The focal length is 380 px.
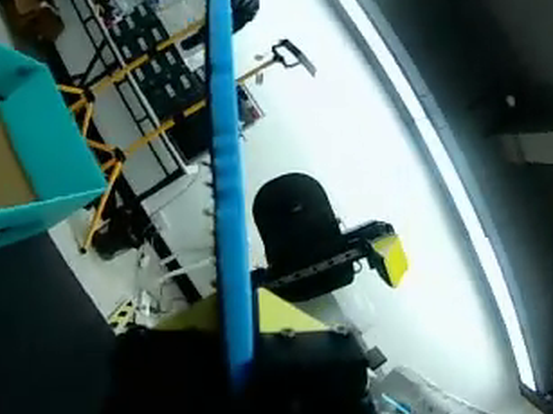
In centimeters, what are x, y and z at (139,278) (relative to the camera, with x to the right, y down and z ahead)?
(-98.8, 54.3, 263.3)

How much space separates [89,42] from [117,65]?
505 millimetres

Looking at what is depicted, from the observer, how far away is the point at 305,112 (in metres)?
3.096

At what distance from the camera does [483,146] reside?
3099mm

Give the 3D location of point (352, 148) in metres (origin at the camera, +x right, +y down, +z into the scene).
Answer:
(0.650, -0.488, 3.175)

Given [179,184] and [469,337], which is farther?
[469,337]

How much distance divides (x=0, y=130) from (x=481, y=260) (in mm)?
3602

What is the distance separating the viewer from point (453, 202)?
3.328 meters

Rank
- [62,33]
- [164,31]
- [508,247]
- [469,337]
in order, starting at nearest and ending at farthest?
[164,31], [62,33], [508,247], [469,337]

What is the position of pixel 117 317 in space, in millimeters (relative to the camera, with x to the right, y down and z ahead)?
(-923, 688, 2066)

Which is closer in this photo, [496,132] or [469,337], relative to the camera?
[496,132]

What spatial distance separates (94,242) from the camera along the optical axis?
88.43 inches

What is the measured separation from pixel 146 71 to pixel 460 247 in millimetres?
3200

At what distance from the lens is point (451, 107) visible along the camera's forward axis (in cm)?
303.3

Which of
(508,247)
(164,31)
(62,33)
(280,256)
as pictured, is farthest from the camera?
(508,247)

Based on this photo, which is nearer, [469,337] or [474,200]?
[474,200]

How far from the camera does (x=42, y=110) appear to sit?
60.1 centimetres

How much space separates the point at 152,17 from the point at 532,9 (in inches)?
115.13

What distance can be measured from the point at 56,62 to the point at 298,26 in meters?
2.209

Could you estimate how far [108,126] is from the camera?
294.0 cm

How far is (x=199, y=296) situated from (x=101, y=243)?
4.019 feet

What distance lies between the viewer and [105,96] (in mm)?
2904

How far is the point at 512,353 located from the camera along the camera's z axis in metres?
3.549
